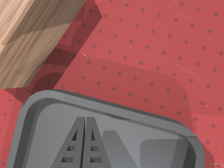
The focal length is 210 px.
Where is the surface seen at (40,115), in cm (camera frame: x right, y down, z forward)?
(-5.7, 2.5, 16.5)

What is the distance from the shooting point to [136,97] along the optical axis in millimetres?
161

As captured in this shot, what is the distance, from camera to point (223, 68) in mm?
156

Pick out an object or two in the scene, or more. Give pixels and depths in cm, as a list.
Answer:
- block (13, 21): 10.5 cm

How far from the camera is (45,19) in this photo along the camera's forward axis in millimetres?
126

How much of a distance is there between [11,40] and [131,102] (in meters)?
0.095

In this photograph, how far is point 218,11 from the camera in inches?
6.10

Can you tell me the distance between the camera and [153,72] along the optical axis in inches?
6.29

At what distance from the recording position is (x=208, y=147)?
15.8 centimetres

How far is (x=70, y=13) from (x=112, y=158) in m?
0.114

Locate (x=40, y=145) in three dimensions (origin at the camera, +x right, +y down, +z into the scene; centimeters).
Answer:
(-5.7, 4.9, 16.5)

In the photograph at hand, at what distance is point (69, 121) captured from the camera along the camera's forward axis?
16.3 cm

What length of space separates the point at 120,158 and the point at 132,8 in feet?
0.378

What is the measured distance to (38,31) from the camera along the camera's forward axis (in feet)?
0.416

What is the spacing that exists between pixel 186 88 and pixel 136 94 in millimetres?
37
